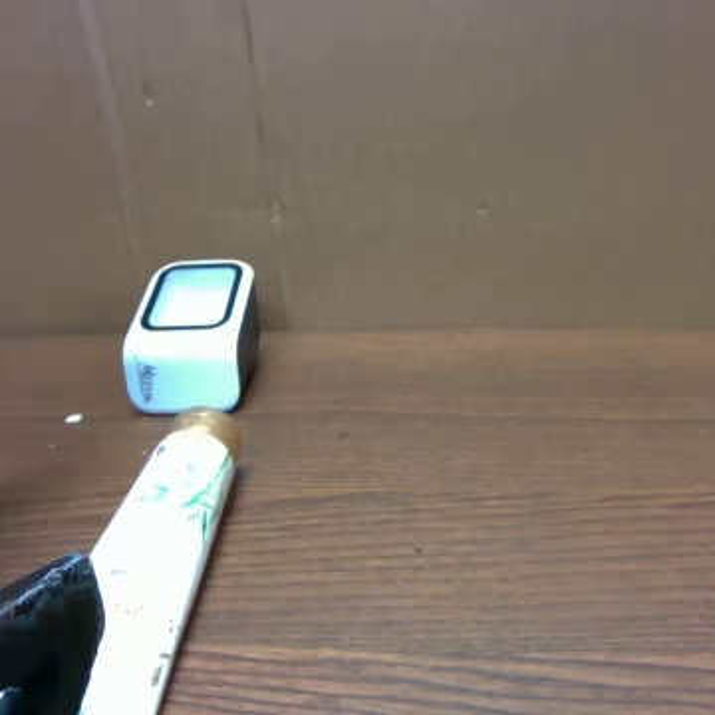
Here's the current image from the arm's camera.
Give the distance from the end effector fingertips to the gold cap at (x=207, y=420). From the fingertips, the distance to the gold cap at (x=207, y=420) comes to 35.4cm.
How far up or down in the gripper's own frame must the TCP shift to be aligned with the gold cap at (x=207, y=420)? The TCP, moving up or down in the gripper's frame to center on the gold cap at (x=207, y=420), needs to go 14.4cm down.
